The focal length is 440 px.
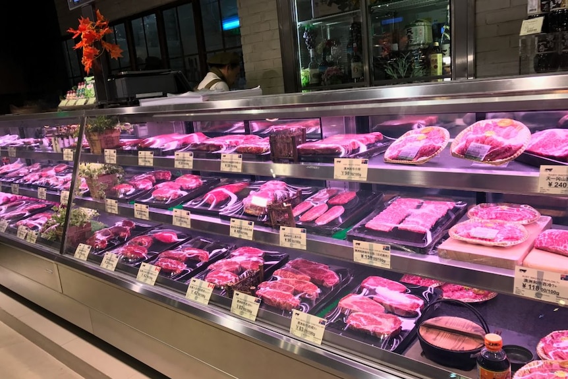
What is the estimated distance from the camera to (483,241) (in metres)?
1.68

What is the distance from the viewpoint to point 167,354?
2.62 meters

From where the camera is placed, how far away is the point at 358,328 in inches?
75.9

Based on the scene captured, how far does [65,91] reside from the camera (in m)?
8.56

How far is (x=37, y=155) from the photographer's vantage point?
3744 millimetres

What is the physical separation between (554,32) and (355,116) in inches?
42.7

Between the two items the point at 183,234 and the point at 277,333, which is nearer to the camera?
the point at 277,333

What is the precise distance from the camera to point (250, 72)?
550cm

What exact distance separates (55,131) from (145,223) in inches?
46.1

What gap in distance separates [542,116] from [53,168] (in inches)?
160

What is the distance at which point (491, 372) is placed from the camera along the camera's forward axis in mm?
1460

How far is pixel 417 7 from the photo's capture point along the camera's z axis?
416 cm

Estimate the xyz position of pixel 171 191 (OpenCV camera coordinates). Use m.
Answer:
(-0.77, 0.01, 2.99)

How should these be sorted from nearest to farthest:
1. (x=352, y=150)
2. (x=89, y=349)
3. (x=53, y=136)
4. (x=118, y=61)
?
(x=352, y=150), (x=89, y=349), (x=53, y=136), (x=118, y=61)

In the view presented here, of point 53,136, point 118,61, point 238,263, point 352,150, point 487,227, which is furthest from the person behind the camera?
point 118,61

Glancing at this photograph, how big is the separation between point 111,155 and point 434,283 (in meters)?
2.28

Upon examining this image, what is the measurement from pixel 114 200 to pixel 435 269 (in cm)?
231

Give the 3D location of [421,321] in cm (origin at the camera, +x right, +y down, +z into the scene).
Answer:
(60, 58, 191)

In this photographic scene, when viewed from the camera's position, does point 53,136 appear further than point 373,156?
Yes

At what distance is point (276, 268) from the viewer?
2.56m

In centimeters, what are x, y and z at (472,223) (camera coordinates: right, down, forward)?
(79, 14, 183)

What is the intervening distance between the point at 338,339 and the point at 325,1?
376 cm

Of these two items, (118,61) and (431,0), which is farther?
(118,61)
